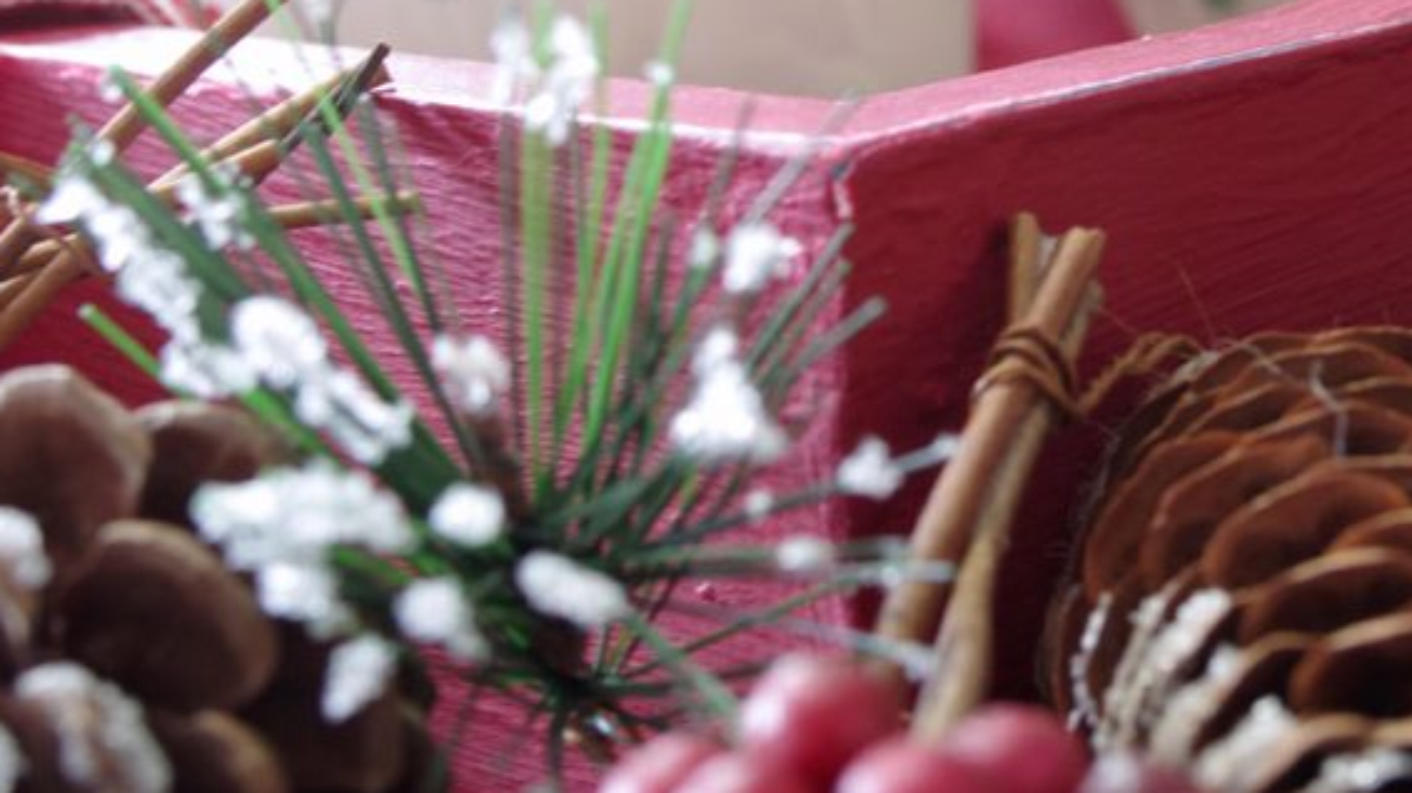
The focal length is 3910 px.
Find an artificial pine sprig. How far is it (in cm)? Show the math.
Location: (517, 407)
Endpoints: (56, 175), (931, 574)
Apparent size = sqrt((931 - 56)**2 + (574 - 175)**2) = 962 px
Physical size ~ 7.3 cm
Depth = focal length * physical size / apparent size = 3910 * 7.3 / 962 = 29.7 cm
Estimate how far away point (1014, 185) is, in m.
0.309
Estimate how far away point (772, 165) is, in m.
0.301
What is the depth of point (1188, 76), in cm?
31.9
